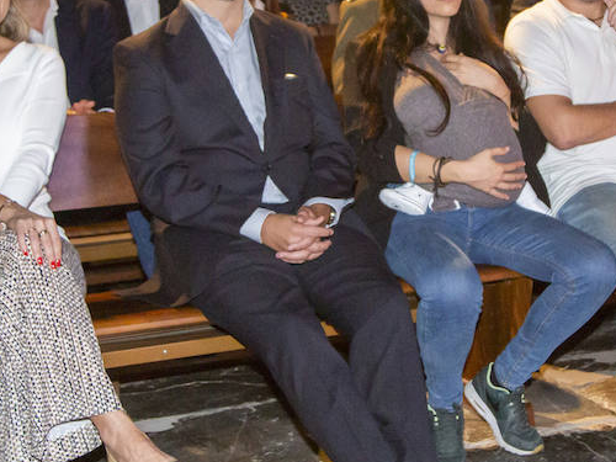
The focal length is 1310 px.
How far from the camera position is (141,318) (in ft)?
10.2

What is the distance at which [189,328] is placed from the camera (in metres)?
3.13

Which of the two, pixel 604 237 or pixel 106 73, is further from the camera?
pixel 106 73

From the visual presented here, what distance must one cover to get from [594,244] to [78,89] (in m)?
2.34

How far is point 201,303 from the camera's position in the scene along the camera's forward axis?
9.92 feet

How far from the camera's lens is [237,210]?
311 cm

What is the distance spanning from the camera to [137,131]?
10.3 feet

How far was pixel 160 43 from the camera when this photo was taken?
3194 mm

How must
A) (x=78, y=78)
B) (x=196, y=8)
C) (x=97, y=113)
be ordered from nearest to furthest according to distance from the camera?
(x=196, y=8) < (x=97, y=113) < (x=78, y=78)

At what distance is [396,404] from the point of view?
2.76 metres

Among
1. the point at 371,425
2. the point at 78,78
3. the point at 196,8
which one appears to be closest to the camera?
the point at 371,425

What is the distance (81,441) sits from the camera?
2789mm

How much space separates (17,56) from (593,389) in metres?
1.83

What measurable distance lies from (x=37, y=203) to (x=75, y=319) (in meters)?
0.53

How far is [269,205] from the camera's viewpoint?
10.6ft

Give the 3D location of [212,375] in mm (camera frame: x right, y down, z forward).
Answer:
(-290, 438, 4061)

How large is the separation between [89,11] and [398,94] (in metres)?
1.98

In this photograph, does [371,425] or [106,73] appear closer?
[371,425]

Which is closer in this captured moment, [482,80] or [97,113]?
[482,80]

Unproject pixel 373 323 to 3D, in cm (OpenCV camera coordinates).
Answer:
(14, 20, 282)

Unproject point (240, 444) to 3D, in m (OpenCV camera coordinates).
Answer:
(-0.17, 0.55, 3.46)

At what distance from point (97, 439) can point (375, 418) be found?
1.93 feet

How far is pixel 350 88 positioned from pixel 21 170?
3.36 ft
